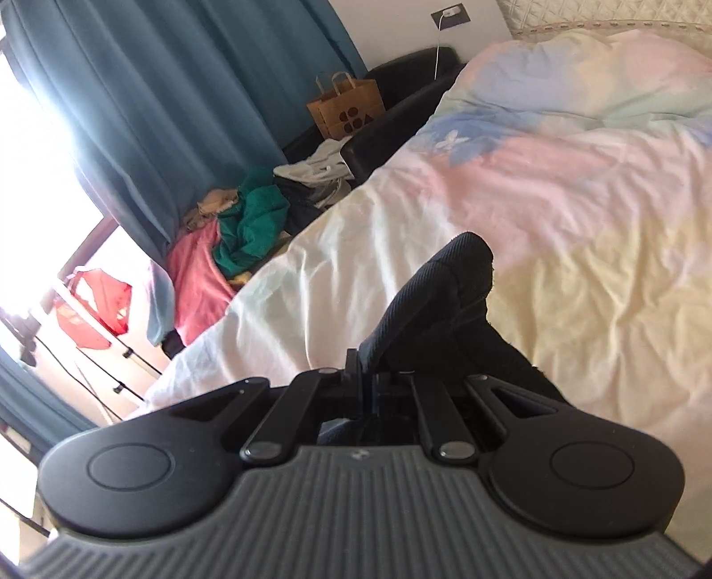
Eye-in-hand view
Input: How far off is the teal curtain located at (155,98) from whoever took this picture? Tell me briefly.
Output: The teal curtain located at (155,98) is at a depth of 1047 mm.
Input: Guess how far pixel (623,386) is from the lens. Tell me briefly.
Output: Seen from the camera, pixel (623,386) lies at a depth of 198 mm.
Input: Find the distance between pixel (535,299) and the camera. Tell me briefly.
Output: Seen from the camera, pixel (535,299) lies at a depth of 299 mm.
Input: Give me the depth of pixel (297,17). Tell me briefly.
Output: The depth of pixel (297,17) is 1263 mm.
Input: Please tell me the depth of pixel (594,309) as seen from the camera. Tell me briefly.
Output: Pixel (594,309) is at a depth of 257 mm.
Input: Is it pixel (497,259) or pixel (160,298) that's farther from the camera? Tell me briefly.
Output: Between pixel (497,259) and pixel (160,298), the one lying at greater depth is pixel (160,298).
Input: How far apart, point to point, are the teal curtain located at (155,98) and pixel (594,309)? Tell me briefly.
Output: The straight-line distance between the teal curtain located at (155,98) and pixel (594,309) is 1558 mm.
